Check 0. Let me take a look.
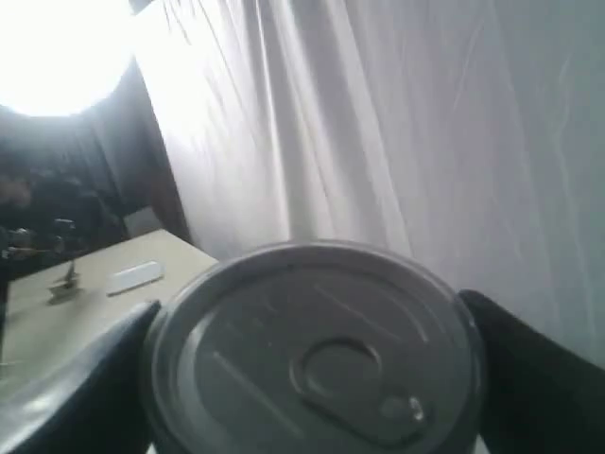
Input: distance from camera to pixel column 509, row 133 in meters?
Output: 0.552 metres
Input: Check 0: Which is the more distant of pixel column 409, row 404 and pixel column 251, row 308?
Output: pixel column 251, row 308
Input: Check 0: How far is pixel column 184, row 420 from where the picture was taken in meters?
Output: 0.068 metres
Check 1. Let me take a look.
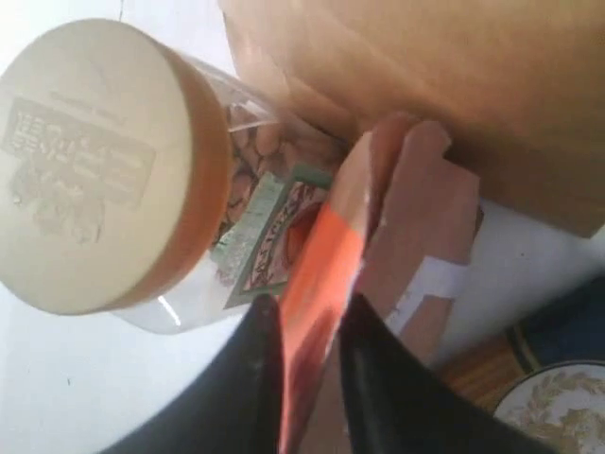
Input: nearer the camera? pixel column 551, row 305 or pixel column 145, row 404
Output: pixel column 551, row 305
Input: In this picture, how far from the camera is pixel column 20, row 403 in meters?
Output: 0.351 metres
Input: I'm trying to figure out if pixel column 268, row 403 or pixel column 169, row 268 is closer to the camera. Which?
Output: pixel column 268, row 403
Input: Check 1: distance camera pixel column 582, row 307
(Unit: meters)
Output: 0.206 metres
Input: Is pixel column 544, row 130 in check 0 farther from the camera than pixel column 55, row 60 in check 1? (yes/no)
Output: yes
